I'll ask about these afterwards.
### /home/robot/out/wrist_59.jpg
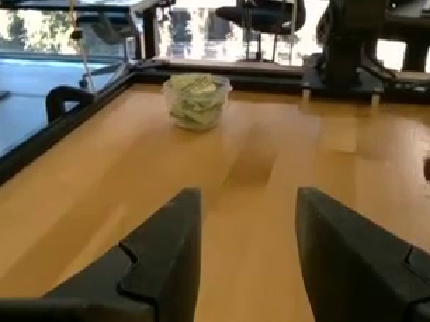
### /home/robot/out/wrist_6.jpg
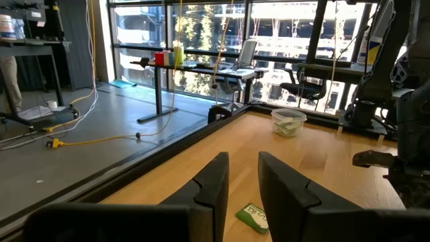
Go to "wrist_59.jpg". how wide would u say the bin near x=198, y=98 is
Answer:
3.2 inches.
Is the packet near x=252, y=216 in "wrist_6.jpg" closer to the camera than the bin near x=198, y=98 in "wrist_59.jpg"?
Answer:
Yes.
